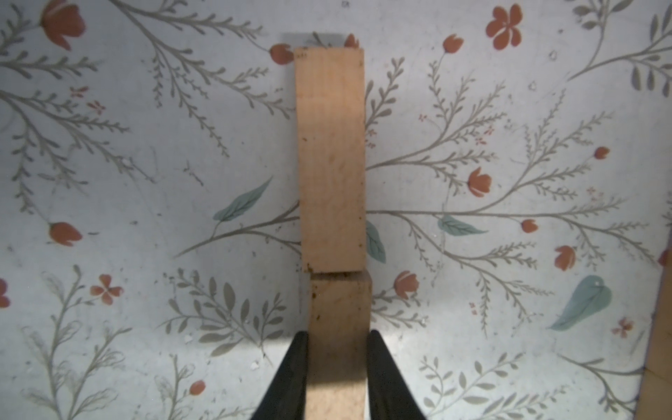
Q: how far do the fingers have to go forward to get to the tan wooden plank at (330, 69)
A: approximately 2.9 cm
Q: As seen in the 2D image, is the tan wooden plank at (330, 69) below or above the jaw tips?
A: above
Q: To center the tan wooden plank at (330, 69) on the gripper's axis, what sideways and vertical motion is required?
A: left 0.2 cm, up 9.1 cm
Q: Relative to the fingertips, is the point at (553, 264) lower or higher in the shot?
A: higher
